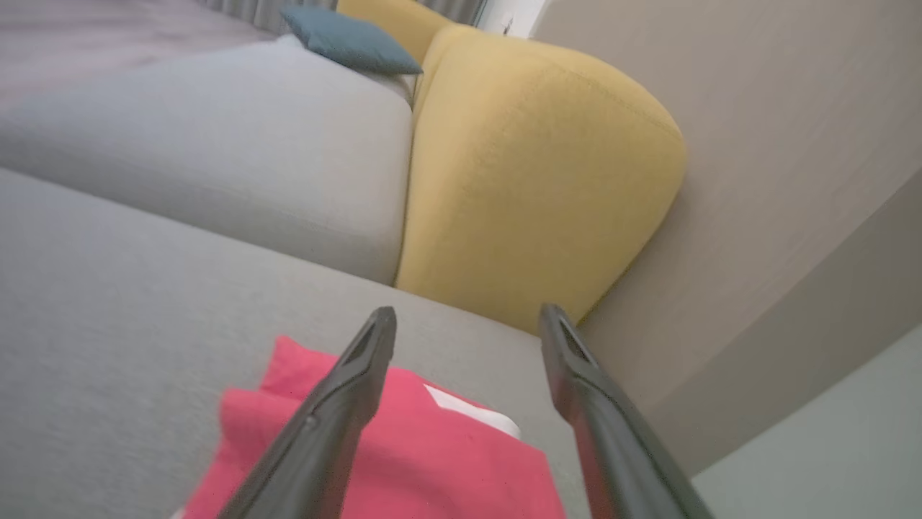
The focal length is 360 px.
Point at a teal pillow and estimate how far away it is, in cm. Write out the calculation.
Location: (343, 38)
Endpoints: (286, 22), (418, 64)
Span in pixels = sqrt((418 - 286)^2 + (64 - 22)^2) = 139 px
Real span: about 53.9 cm
Depth = focal length * real span / span in pixels = 360 * 53.9 / 139 = 139.6 cm
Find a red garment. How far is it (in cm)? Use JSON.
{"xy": [440, 467], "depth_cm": 17.4}
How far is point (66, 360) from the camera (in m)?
0.201
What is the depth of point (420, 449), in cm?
17.6
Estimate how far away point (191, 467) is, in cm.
19.2
